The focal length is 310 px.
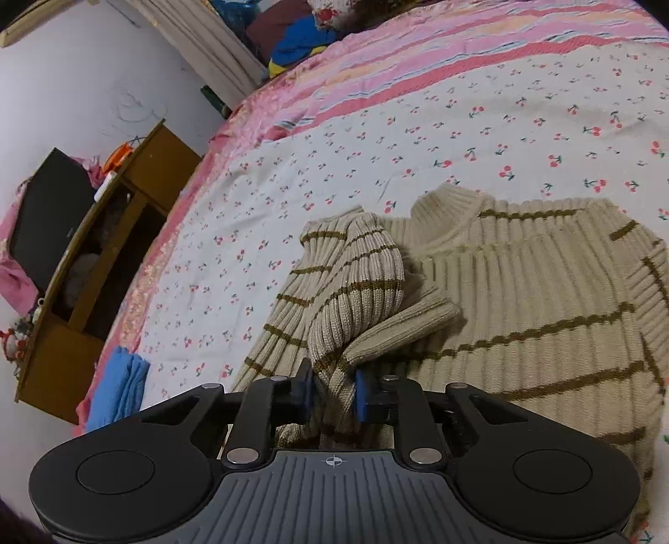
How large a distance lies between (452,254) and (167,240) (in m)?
0.70

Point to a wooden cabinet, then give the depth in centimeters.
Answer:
(105, 260), 99.2 centimeters

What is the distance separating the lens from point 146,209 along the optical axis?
1.21 meters

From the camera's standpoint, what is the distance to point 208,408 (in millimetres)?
74

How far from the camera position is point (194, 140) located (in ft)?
6.33

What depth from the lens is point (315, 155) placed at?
0.41 metres

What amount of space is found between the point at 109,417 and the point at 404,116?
609mm

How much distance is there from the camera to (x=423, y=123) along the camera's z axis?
0.32 meters

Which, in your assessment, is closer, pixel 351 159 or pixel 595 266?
pixel 595 266

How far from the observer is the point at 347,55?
0.66 meters

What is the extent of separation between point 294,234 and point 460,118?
0.760 feet

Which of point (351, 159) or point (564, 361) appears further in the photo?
point (351, 159)

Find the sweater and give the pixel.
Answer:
(543, 293)

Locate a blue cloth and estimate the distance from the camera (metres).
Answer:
(121, 389), 0.387 metres

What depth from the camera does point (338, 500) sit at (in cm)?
4.6

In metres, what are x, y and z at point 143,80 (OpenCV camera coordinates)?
(-1.355, -1.459, 1.510)

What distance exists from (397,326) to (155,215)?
4.714 ft

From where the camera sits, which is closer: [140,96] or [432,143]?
[432,143]

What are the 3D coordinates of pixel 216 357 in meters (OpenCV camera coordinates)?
(-0.128, 0.074, 0.312)

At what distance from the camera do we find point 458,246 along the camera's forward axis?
0.20m
